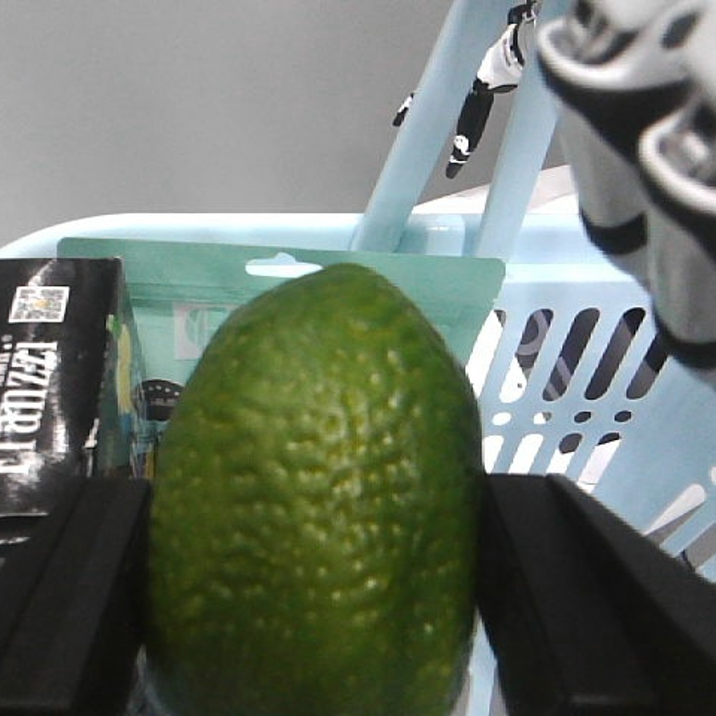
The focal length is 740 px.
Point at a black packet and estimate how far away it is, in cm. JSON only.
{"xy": [9, 403], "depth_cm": 18.3}
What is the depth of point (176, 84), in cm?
149.0
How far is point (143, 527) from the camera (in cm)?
10.1
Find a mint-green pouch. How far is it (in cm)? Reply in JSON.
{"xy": [190, 266], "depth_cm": 22.7}
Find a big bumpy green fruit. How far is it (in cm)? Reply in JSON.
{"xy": [318, 491], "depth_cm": 9.3}
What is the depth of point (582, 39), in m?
0.099
